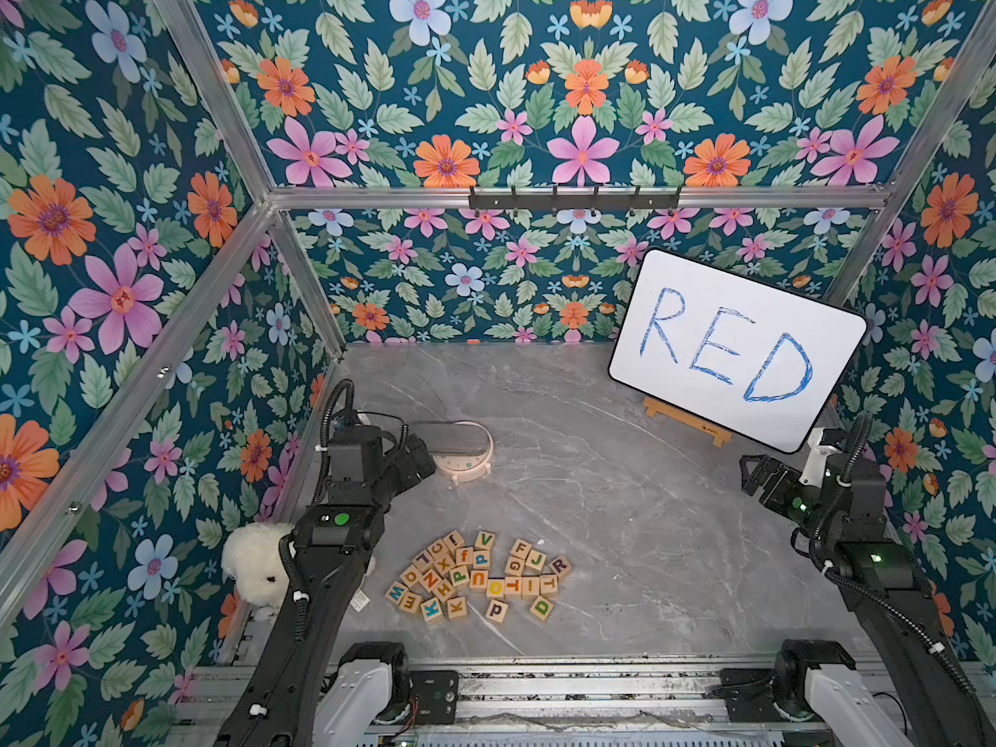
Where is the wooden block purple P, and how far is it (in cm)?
(496, 611), 81.0 cm
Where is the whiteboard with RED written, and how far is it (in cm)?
(760, 362), 94.7 cm
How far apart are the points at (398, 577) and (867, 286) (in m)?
1.106
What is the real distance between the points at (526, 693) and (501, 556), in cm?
21.7
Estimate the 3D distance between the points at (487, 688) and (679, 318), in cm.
73.2
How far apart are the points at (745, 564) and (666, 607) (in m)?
0.172
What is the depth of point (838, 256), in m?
1.071
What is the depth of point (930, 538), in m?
0.895
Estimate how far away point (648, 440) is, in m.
1.057
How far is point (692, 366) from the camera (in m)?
1.006
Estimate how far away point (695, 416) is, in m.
1.031
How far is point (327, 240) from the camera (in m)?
1.040
